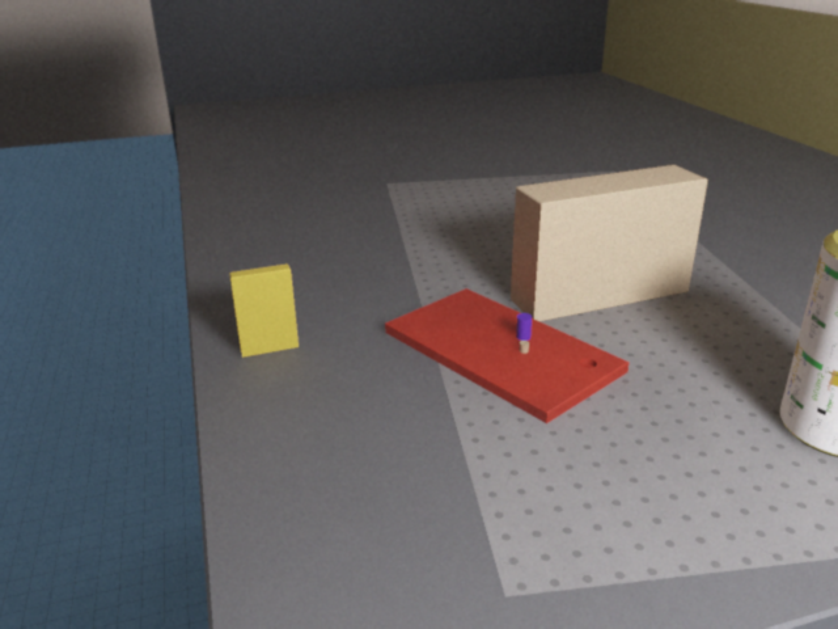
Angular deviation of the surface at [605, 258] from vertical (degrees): 0
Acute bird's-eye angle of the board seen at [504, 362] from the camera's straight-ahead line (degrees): 41
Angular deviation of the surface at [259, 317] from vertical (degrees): 0
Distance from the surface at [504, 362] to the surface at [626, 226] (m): 0.151
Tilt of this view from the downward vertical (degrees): 62
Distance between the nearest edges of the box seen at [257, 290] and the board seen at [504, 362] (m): 0.066
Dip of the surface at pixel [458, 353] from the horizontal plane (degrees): 0
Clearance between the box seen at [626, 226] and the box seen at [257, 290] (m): 0.178
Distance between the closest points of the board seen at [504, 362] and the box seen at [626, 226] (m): 0.007
